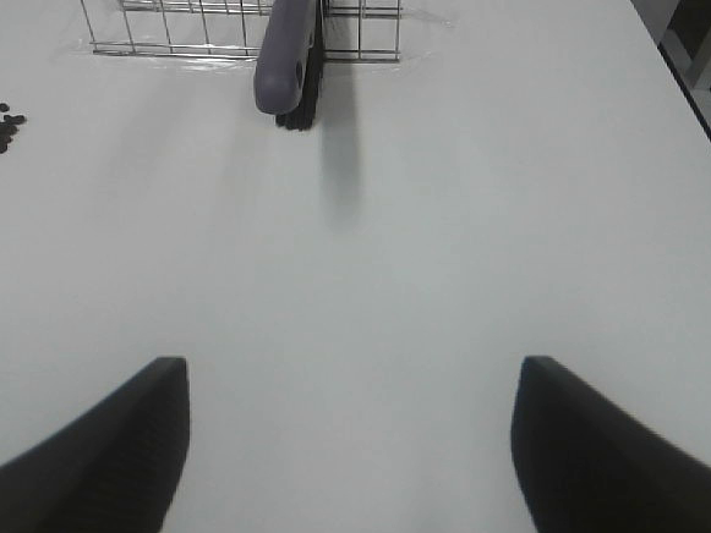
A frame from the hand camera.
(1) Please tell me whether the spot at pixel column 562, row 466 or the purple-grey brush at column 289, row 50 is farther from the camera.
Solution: The purple-grey brush at column 289, row 50
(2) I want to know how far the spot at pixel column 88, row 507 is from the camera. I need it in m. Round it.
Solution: 0.08 m
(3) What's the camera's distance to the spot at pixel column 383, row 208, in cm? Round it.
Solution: 47 cm
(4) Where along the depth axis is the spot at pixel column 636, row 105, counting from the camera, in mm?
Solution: 551 mm
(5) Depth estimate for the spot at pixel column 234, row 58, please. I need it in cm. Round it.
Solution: 59 cm
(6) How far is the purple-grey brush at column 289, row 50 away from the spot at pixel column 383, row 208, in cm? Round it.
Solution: 15 cm
